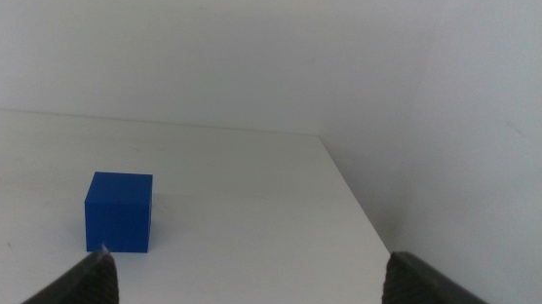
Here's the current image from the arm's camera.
fingertip approach distance the blue cube ... 22.9 cm.
L/R offset from the fingertips to the blue cube ... Left by 9.8 cm.
